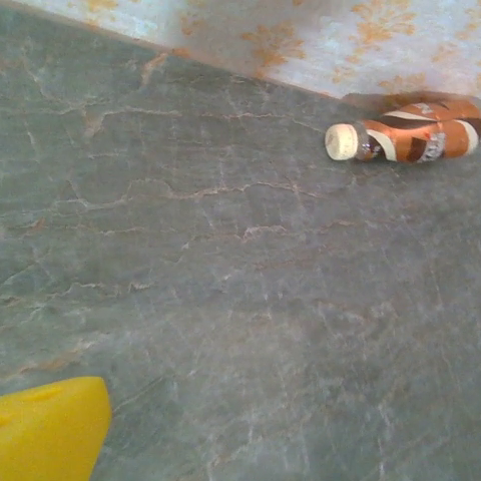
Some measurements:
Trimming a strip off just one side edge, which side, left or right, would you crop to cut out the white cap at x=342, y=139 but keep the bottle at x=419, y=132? Left
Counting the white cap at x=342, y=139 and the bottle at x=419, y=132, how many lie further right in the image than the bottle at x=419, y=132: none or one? None
